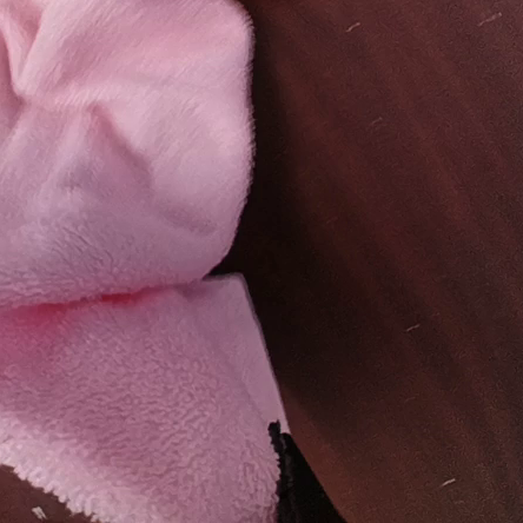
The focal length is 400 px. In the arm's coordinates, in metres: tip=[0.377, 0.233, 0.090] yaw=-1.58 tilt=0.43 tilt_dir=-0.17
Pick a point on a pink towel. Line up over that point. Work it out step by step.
Pink towel: pixel (66, 146)
Where the gripper would land: (224, 368)
Error right in the image ≈ -0.057 m
Error up in the image ≈ 0.089 m
Image right, in the arm's axes = (cos(yaw), sin(yaw)) = (cos(-1.58), sin(-1.58)) = (-0.009, -1.000)
Image up, in the arm's axes = (-sin(yaw), cos(yaw)) = (1.000, -0.009)
Move = error right × image right + error up × image up = -0.057 × (-0.009, -1.000) + 0.089 × (1.000, -0.009) = (0.090, 0.056) m
New position = tip + move = (0.377, 0.233) + (0.090, 0.056) = (0.467, 0.289) m
Distance to move = √(0.090² + 0.056²) = 0.106 m
Lined up before the move (within 0.02 m)? 0.106 ≥ 0.02, so no
